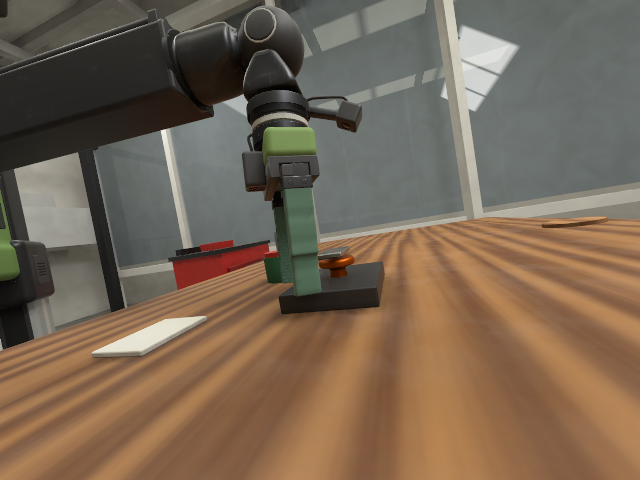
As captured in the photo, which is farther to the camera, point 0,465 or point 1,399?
point 1,399

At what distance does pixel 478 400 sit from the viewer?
107 mm

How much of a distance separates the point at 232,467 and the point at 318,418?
0.118ft

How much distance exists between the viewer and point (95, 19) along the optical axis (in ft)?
13.521

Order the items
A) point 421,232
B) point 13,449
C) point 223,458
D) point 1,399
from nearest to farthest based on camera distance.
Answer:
point 223,458 < point 13,449 < point 1,399 < point 421,232

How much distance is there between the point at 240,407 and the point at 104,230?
6.026 metres

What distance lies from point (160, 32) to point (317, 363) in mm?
353

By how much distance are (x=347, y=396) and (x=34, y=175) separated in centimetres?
699.6

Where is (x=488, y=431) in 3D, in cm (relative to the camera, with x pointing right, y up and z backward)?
(5.9, -6.7, -9.2)

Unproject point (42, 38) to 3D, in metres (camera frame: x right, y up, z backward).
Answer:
(-4.378, 3.179, -4.116)

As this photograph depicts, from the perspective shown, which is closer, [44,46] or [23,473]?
[23,473]

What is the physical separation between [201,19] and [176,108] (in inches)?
207.04

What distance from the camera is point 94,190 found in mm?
4678

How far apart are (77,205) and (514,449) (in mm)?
7210

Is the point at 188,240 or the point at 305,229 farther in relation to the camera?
the point at 188,240

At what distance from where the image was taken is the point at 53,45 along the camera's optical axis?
4.461 m

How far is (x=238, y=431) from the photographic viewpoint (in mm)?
112

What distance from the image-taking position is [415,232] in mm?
1064

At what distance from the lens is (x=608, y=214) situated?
131.52 inches

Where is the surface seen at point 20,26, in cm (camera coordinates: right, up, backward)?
(-462.3, 329.6, -402.8)

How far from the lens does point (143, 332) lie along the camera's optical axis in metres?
0.266

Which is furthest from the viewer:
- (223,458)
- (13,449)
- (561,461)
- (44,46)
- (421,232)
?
(44,46)

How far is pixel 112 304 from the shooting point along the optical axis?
15.731ft
